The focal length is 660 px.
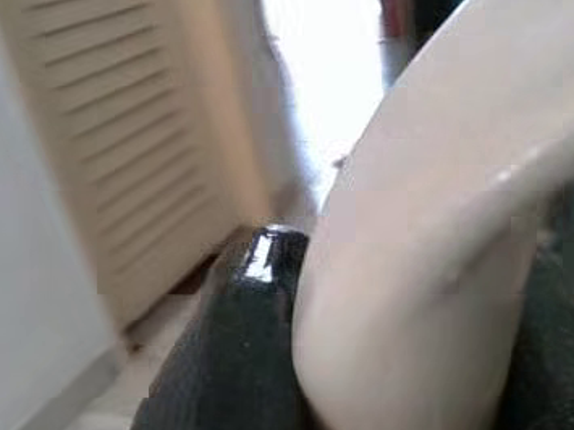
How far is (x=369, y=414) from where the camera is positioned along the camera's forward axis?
59 millimetres

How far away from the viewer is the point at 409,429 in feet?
0.196

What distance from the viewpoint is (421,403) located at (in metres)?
0.058

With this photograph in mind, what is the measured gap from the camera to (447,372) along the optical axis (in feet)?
0.186

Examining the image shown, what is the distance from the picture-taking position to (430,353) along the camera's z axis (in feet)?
0.184

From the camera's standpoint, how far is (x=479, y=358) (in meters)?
0.057

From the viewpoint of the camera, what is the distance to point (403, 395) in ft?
0.191
